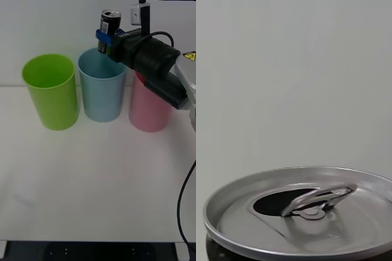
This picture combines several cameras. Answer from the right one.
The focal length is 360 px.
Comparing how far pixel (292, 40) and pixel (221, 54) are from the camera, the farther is pixel (221, 54).
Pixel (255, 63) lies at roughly 297 millimeters from the camera.
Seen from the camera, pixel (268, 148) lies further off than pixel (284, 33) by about 43 millimeters.
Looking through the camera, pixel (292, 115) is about 288 millimeters away.
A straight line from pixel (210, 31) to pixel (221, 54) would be 21 millimeters long.
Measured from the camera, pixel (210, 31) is 319 millimeters away.
